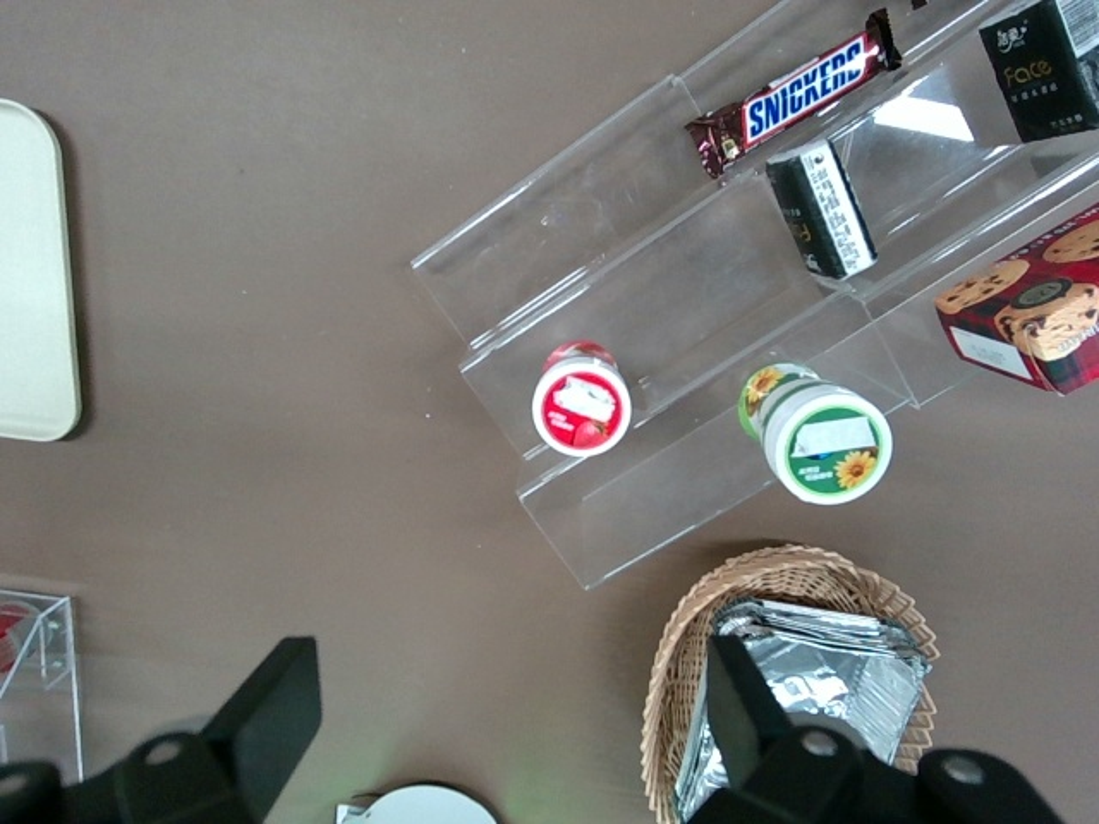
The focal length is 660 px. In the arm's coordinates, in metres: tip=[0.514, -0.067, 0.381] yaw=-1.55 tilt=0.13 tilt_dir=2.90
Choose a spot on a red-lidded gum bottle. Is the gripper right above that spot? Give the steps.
Red-lidded gum bottle: at (579, 400)
Where the gripper would land: (554, 409)
Gap right in the picture ≈ 0.014 m
Gap up in the picture ≈ 0.005 m
Picture right, in the arm's axes = (cos(yaw), sin(yaw)) = (cos(-1.55), sin(-1.55)) = (0.021, -1.000)
Picture up, in the arm's axes = (-sin(yaw), cos(yaw)) = (1.000, 0.021)
Move = gap right × picture right + gap up × picture up = 0.014 × (0.021, -1.000) + 0.005 × (1.000, 0.021) = (0.005, -0.014) m
Goal = tip + move = (0.514, -0.067) + (0.005, -0.014) = (0.519, -0.081) m
Length of the move = √(0.005² + (-0.014)²) = 0.015 m
Lined up (within 0.02 m)? 0.015 < 0.02, so yes
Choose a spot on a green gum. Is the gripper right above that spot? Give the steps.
Green gum: at (821, 443)
Where the gripper would land: (554, 409)
Gap right in the picture ≈ 0.126 m
Gap up in the picture ≈ -0.003 m
Picture right, in the arm's axes = (cos(yaw), sin(yaw)) = (cos(-1.55), sin(-1.55)) = (0.021, -1.000)
Picture up, in the arm's axes = (-sin(yaw), cos(yaw)) = (1.000, 0.021)
Move = gap right × picture right + gap up × picture up = 0.126 × (0.021, -1.000) + (-0.003) × (1.000, 0.021) = (0.000, -0.126) m
Goal = tip + move = (0.514, -0.067) + (0.000, -0.126) = (0.514, -0.193) m
Length of the move = √(0.000² + (-0.126)²) = 0.126 m
Lined up (within 0.02 m)? 0.126 ≥ 0.02, so no
